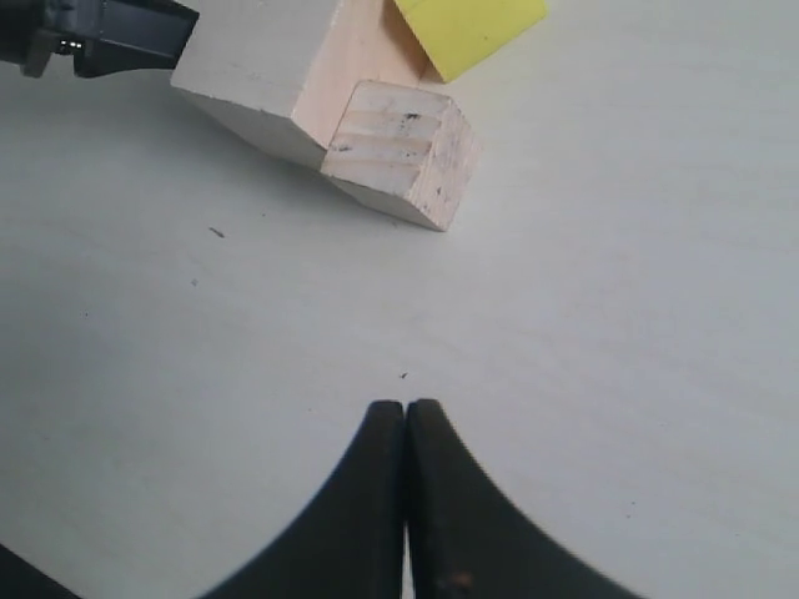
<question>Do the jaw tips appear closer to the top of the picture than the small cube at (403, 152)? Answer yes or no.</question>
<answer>no</answer>
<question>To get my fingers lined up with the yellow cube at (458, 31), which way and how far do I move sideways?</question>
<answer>3.1 cm to the right</answer>
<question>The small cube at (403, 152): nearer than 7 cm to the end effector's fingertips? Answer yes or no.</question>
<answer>no</answer>
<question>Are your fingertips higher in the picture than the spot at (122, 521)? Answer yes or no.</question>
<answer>yes</answer>
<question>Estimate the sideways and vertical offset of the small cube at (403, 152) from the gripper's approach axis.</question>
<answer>0.3 cm to the right, 3.0 cm up</answer>
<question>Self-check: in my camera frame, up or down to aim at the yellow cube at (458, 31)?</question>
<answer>up</answer>
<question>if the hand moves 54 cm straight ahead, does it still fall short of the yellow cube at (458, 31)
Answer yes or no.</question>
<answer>no</answer>
